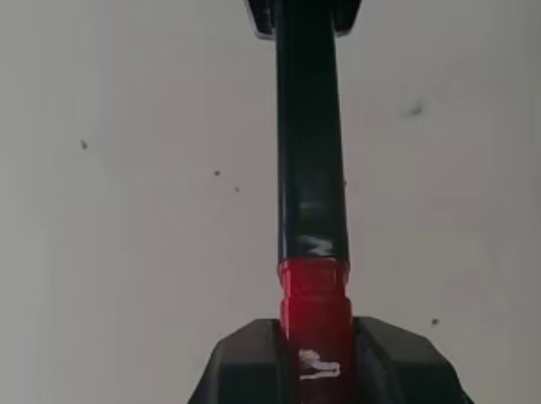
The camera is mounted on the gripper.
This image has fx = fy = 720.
Input: Where along the depth axis is the small bright red plastic cap located at x=318, y=392, counting from the camera?
Output: 87 mm
Input: Please give distance of the thin black plastic marker located at x=307, y=140 from the small bright red plastic cap located at x=318, y=392.
Output: 35 mm
Input: Please report the distance between the lens and the thin black plastic marker located at x=307, y=140.
Output: 101 mm
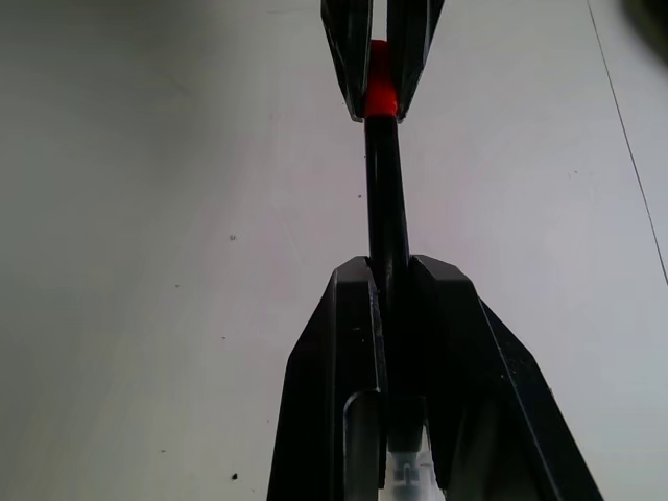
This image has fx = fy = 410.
Input: Where along the depth axis is point x=407, y=56, counting from the camera?
Output: 104 mm
Input: Please give distance of point x=407, y=56 from the dark barrel located at x=385, y=188.
Output: 36 mm
Input: Please report the distance between the lens and the dark barrel located at x=385, y=188.
Output: 98 mm
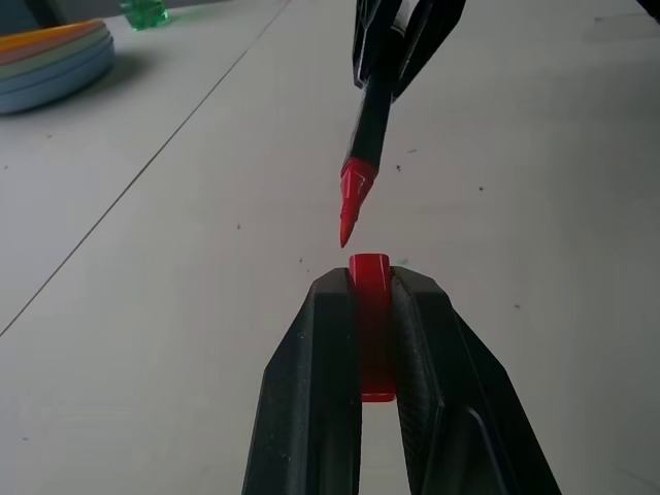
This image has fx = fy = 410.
Input: Where along the depth axis is point x=385, y=256, counting from the camera?
Output: 96 mm
Input: Please give distance of the small red cap located at x=370, y=276 from point x=452, y=375.
Output: 34 mm
Input: Please report the distance between the lens and point x=96, y=223.
Output: 259 mm
